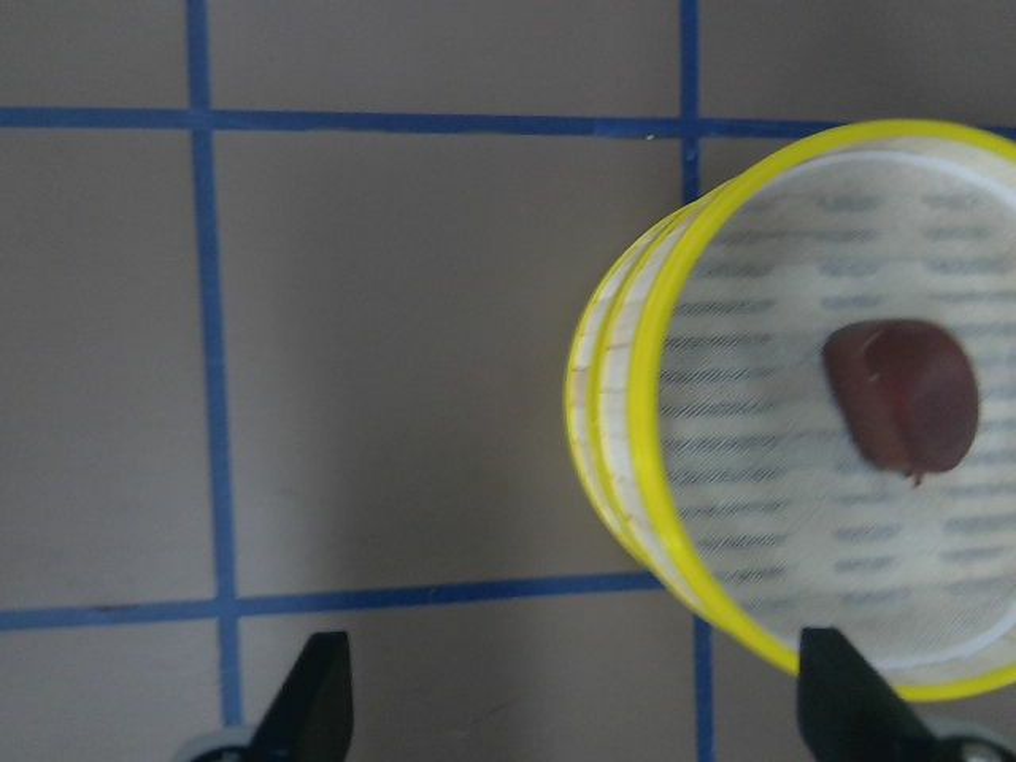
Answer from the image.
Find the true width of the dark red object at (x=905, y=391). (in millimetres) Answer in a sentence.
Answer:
For the dark red object at (x=905, y=391), the width is 55 mm.
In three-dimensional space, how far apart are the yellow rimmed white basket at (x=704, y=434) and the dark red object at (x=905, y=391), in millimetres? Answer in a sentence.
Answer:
The yellow rimmed white basket at (x=704, y=434) and the dark red object at (x=905, y=391) sit about 87 mm from each other.
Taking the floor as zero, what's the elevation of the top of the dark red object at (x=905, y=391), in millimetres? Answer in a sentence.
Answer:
Measured up from the floor, the highest point of the dark red object at (x=905, y=391) is at 88 mm.
